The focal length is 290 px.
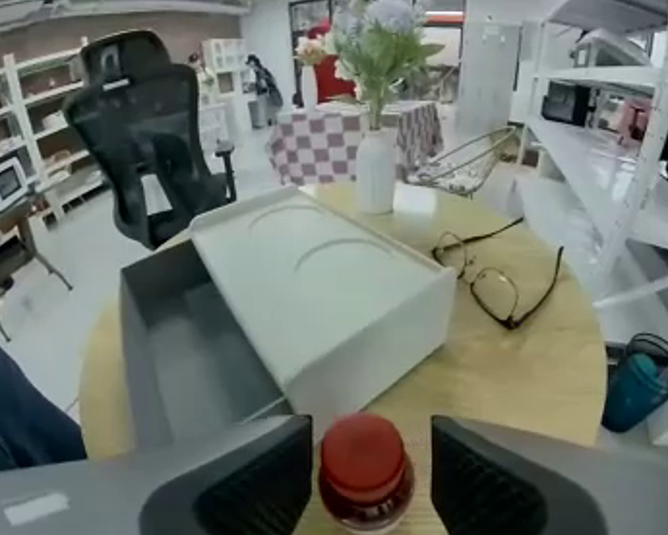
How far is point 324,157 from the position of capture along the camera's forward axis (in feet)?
4.40

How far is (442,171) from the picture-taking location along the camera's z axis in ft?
4.37

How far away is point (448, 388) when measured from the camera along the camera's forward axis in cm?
21.2

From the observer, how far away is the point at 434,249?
0.35 m

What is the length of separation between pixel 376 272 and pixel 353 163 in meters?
1.17

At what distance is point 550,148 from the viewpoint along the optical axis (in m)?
1.23

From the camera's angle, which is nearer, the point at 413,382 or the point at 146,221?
the point at 413,382

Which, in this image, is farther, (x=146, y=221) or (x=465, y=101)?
(x=465, y=101)

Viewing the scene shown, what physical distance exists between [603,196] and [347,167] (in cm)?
105.2

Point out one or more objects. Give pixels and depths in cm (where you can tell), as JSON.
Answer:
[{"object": "small bottle", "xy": [364, 477]}, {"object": "box", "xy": [332, 297], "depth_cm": 20.2}, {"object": "round table", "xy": [533, 349], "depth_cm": 22.4}]

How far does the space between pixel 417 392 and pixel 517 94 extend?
5311 mm

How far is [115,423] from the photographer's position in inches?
8.38

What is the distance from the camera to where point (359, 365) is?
0.18m

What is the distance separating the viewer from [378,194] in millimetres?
433

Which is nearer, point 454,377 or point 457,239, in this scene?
point 454,377

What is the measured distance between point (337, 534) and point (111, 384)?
248 millimetres

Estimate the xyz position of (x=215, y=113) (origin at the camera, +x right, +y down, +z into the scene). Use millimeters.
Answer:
(-1247, -1585, 2772)

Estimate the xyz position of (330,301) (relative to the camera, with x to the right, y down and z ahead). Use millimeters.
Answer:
(-3, 23, 199)
